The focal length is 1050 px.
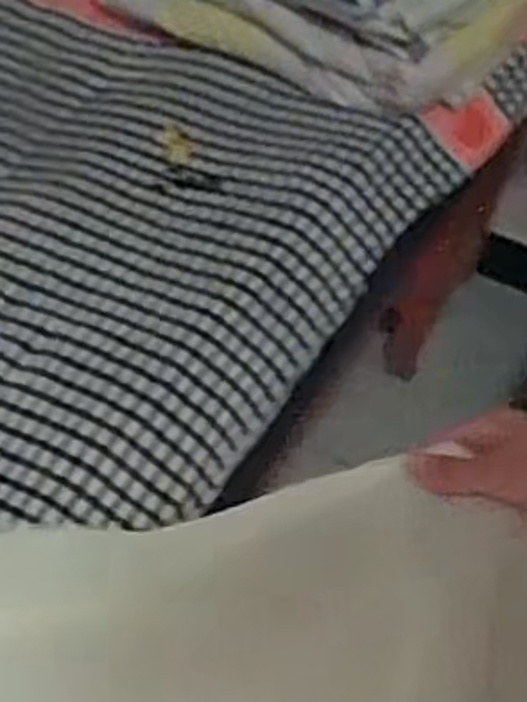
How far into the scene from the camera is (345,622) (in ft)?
2.082

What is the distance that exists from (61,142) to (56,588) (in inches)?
25.98

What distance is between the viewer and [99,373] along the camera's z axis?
95.4 centimetres

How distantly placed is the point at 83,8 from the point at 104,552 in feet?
2.906

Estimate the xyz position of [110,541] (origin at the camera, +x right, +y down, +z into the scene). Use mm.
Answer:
(-105, 131, 704)

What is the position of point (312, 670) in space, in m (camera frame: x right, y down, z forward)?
(0.030, 0.194, 0.624)

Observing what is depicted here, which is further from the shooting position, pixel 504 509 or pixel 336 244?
pixel 336 244

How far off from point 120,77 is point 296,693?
2.833 ft

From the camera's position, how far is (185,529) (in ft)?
2.249

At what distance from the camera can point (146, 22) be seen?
128.6 cm

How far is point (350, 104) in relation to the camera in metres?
1.176

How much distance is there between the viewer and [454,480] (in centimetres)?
63.2

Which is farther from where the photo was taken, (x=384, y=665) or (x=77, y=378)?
(x=77, y=378)

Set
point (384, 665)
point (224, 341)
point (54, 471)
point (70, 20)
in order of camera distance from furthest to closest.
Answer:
point (70, 20)
point (224, 341)
point (54, 471)
point (384, 665)

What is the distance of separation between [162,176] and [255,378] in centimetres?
27.9

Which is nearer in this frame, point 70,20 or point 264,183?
point 264,183

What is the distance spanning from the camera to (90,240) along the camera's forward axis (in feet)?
3.561

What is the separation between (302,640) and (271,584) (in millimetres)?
39

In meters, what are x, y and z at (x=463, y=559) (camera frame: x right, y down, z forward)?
(0.119, 0.126, 0.630)

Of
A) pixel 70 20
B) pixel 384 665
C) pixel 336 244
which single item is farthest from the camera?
pixel 70 20

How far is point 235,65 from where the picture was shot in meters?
1.213

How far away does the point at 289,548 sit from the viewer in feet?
2.143

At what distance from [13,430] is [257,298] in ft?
0.910
